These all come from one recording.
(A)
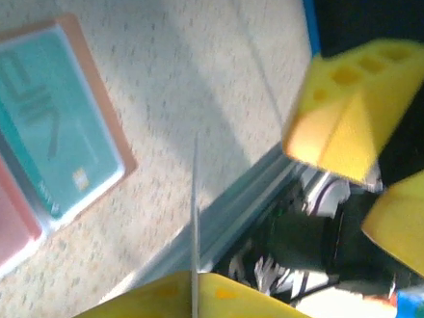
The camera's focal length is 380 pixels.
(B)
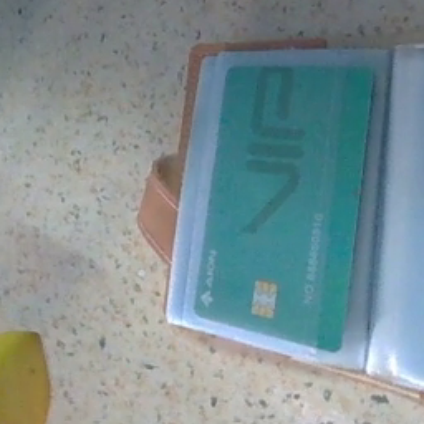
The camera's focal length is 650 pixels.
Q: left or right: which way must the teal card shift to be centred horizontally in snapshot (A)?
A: right
